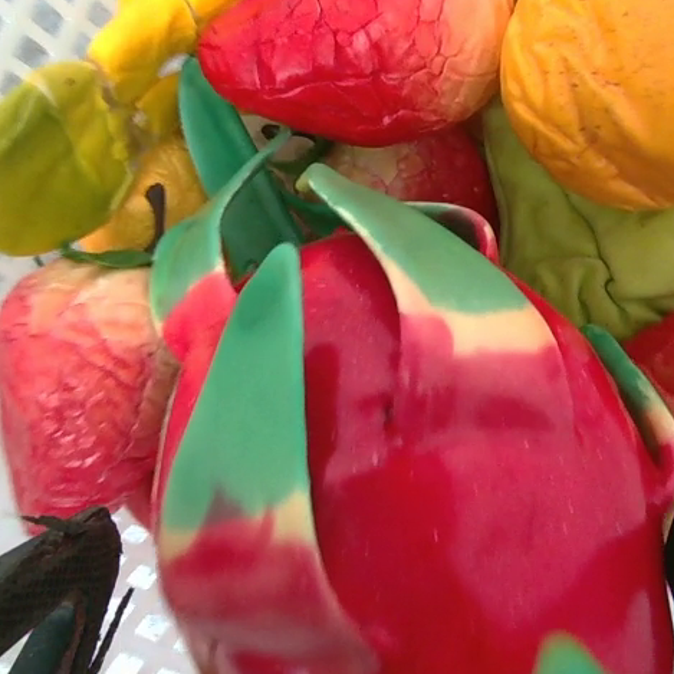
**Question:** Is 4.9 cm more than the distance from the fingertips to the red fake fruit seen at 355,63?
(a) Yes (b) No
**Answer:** b

